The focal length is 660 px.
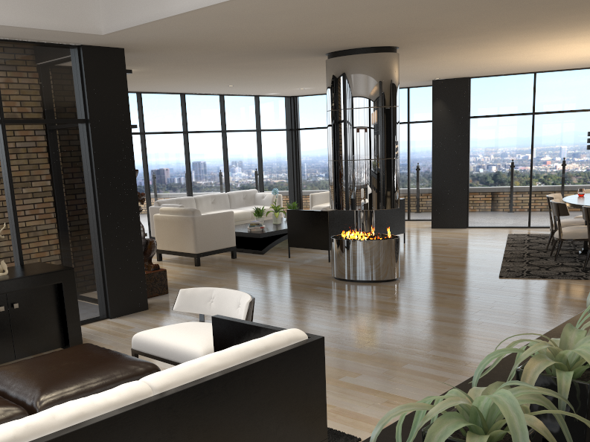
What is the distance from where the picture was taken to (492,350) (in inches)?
209

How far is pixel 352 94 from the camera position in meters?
7.87

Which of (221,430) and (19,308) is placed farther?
(19,308)

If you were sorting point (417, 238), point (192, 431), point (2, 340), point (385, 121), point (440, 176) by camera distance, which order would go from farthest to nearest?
point (440, 176)
point (417, 238)
point (385, 121)
point (2, 340)
point (192, 431)

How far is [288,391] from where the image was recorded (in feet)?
10.1

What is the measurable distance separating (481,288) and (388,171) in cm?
174

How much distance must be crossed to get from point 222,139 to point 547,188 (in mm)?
6194

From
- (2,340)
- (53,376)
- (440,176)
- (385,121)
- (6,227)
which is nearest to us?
(53,376)

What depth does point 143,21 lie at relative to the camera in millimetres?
5632

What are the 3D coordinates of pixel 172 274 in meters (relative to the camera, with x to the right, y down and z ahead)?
(-1.73, 0.76, 9.16)

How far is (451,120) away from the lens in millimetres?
12475

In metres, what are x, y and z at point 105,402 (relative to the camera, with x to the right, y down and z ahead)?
(-0.72, 0.68, 2.40)

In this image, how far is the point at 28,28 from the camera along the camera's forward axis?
5.56m

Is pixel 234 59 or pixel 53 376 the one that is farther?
pixel 234 59

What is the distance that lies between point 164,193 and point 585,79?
7.65 meters

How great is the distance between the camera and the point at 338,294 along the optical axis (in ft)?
24.7

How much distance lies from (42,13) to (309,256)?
5.64 metres

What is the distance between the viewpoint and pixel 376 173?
7902mm

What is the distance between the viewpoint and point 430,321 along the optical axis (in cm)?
624

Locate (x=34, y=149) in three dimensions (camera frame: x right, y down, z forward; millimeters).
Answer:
(-2463, -675, 6248)

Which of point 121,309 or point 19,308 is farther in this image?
point 121,309

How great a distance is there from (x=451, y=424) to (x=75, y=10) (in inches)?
223

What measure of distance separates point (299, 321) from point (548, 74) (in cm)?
786
